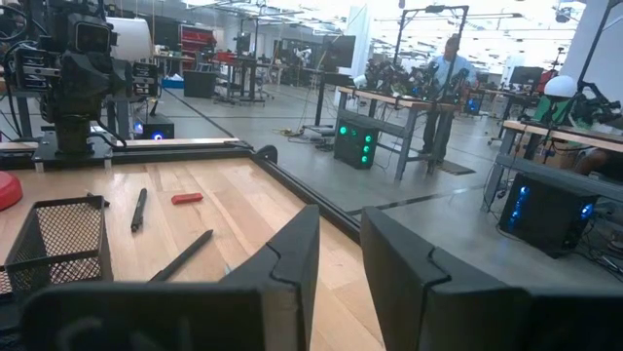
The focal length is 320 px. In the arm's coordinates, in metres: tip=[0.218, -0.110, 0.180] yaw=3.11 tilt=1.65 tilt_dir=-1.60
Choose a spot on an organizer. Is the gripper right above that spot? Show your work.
Organizer: pixel (58, 239)
Going straight down, the gripper lands: below the picture
Gap right in the picture ≈ -0.243 m
Gap up in the picture ≈ 0.177 m
Picture right, in the arm's axes = (cos(yaw), sin(yaw)) = (cos(3.11), sin(3.11)) = (-1.000, 0.032)
Picture up, in the arm's axes = (-sin(yaw), cos(yaw)) = (-0.032, -1.000)
Move = gap right × picture right + gap up × picture up = -0.243 × (-1.000, 0.032) + 0.177 × (-0.032, -1.000) = (0.237, -0.185) m
Goal = tip + move = (0.218, -0.110) + (0.237, -0.185) = (0.455, -0.295) m
Length of the move = √(0.237² + (-0.185)²) = 0.301 m
Lined up (within 0.02 m)? 0.301 ≥ 0.02, so no
